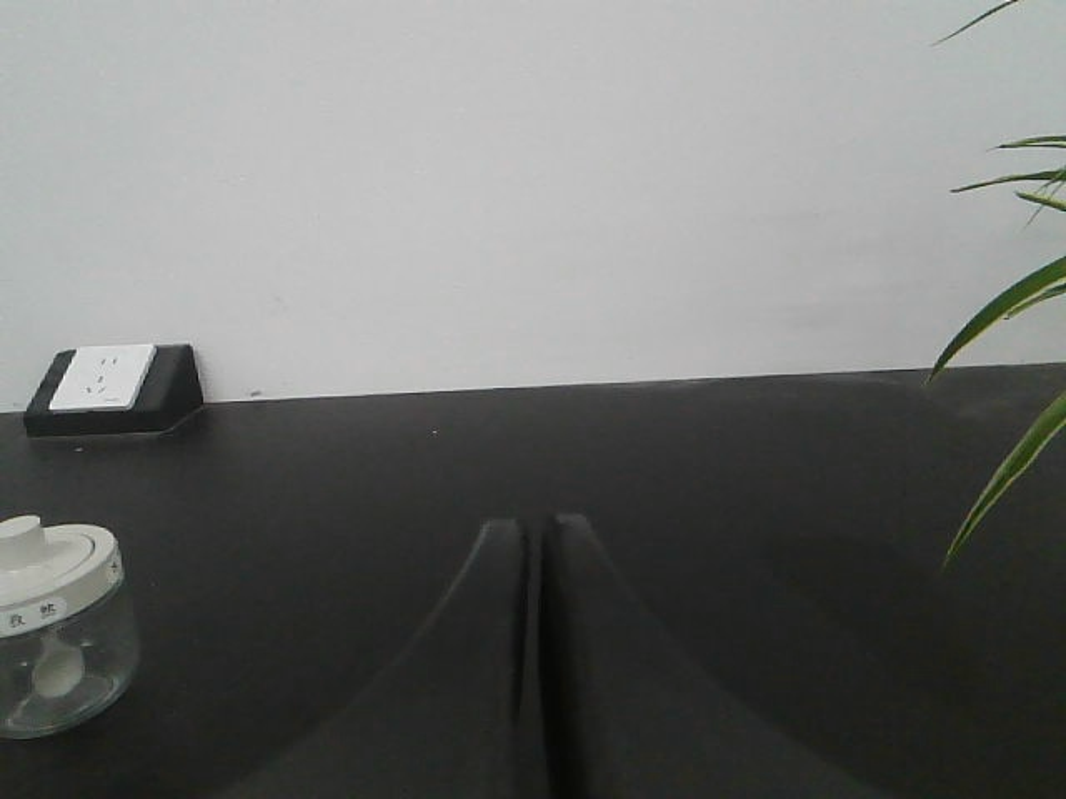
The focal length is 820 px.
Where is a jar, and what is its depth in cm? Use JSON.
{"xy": [69, 631], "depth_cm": 38.5}
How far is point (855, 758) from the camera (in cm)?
35.0
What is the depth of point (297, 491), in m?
0.66
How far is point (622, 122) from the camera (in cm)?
79.6
